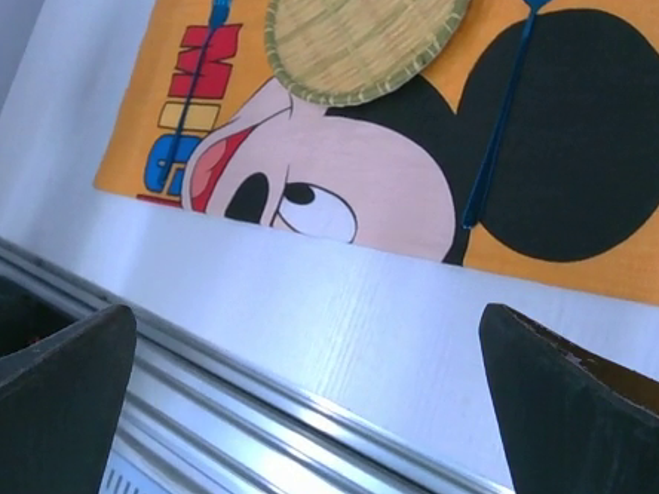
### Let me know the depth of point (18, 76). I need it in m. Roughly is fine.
0.73 m

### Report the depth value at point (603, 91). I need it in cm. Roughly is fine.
35 cm

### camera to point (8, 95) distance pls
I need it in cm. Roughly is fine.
73 cm

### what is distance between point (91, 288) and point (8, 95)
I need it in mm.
346 mm

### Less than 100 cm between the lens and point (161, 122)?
Yes

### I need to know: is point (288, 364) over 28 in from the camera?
No

